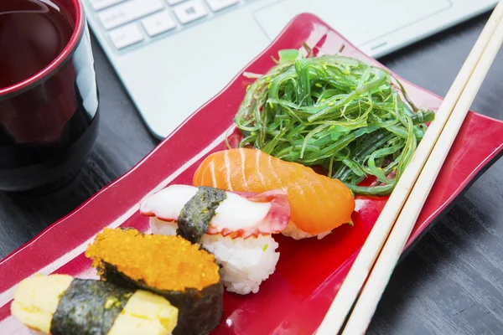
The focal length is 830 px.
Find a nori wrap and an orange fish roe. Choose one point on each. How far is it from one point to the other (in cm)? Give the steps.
Nori wrap: at (199, 213), depth ~ 33.3 cm
Orange fish roe: at (154, 260), depth ~ 31.0 cm
Gap in the image plane ~ 2.2 cm
Depth gap = 33.3 - 31.0 = 2.3 cm
Distance = sqrt(gap in the image plane**2 + depth gap**2) = sqrt(2.2**2 + 2.3**2) = 3.2 cm
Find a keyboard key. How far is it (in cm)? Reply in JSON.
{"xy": [158, 23], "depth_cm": 44.9}
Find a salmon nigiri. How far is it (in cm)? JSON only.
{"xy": [283, 175], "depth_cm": 35.6}
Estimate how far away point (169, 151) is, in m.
0.382
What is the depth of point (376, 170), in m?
0.366
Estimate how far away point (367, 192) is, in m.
0.367
